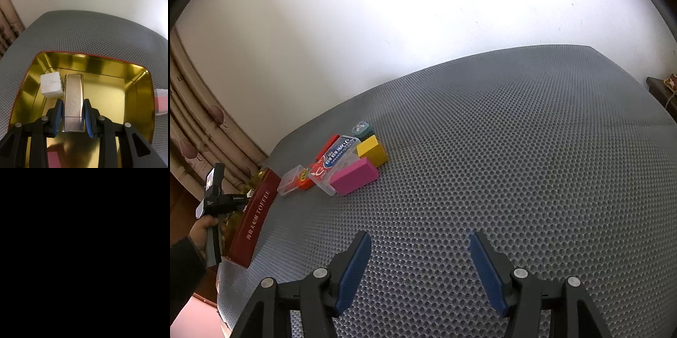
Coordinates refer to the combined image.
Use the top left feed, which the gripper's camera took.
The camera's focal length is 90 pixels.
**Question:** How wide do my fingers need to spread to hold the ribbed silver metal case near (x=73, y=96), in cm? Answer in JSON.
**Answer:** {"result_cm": 2.6}

